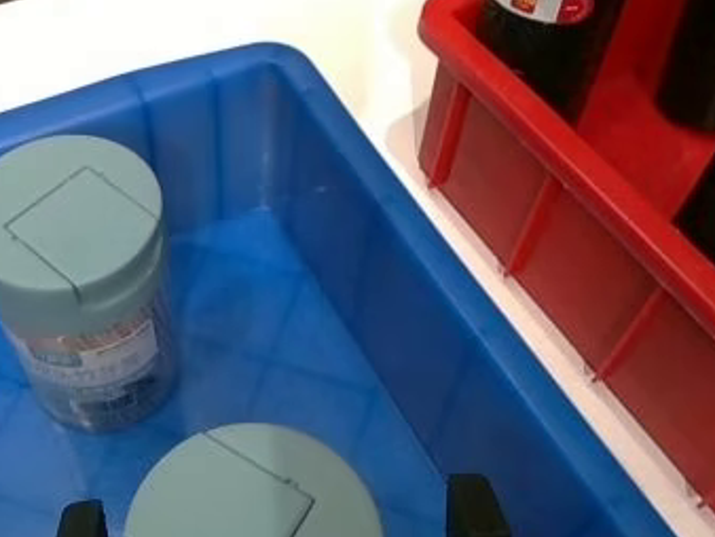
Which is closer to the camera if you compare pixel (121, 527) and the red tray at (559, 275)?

pixel (121, 527)

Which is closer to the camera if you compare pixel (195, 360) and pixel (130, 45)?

pixel (195, 360)

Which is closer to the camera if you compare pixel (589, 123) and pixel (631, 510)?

pixel (631, 510)

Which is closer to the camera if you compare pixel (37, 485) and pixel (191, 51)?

pixel (37, 485)

